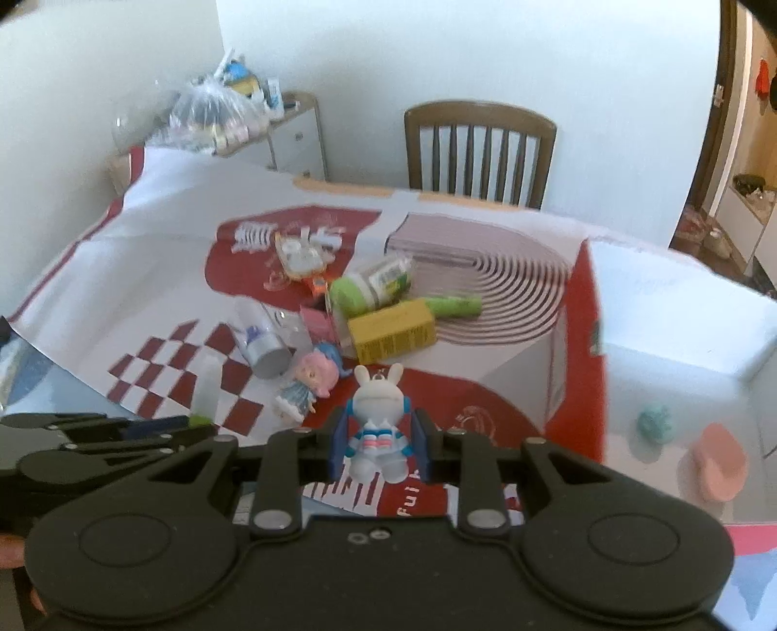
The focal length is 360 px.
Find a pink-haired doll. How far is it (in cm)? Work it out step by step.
Location: (316, 373)
Endpoints: (284, 416), (329, 359)
Apparent span = sqrt((329 - 284)**2 + (416 - 359)**2) = 73 px
Physical span ~ 5.9 cm
Distance from the camera = focal length * physical span / apparent span = 360 * 5.9 / 73 = 29.1 cm
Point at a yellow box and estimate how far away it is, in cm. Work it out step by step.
Location: (397, 329)
Endpoints: (353, 343), (434, 318)
Apparent span = sqrt((434 - 353)**2 + (343 - 318)**2) = 85 px
Physical span ~ 7.2 cm
Distance from the camera = focal length * physical span / apparent span = 360 * 7.2 / 85 = 30.5 cm
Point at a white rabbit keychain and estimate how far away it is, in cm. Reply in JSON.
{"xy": [379, 404], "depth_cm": 14.3}
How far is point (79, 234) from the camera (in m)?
0.643
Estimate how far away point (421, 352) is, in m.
0.322
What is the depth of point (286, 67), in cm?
96.1
